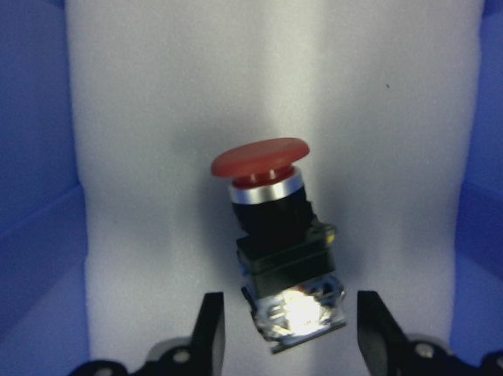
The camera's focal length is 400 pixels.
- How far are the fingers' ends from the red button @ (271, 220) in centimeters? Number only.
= 3.8
